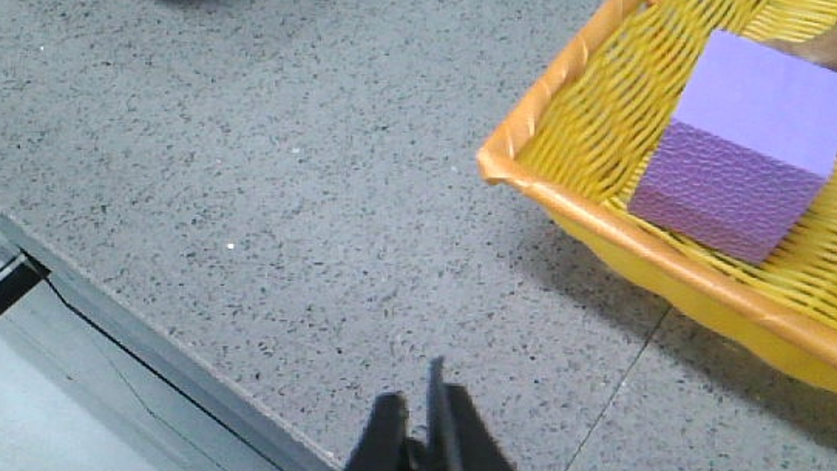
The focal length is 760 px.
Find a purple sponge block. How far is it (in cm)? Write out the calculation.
Pixel: (748, 150)
Endpoints: (704, 242), (793, 57)
Apparent span = sqrt((793 - 704)**2 + (242 - 57)**2) = 205 px
True span ~ 8.1 cm
Distance = focal length * true span / apparent span = 760 * 8.1 / 205 = 30.0 cm
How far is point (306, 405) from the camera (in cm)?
30.7
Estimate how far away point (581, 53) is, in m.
0.321
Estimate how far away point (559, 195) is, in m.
0.268
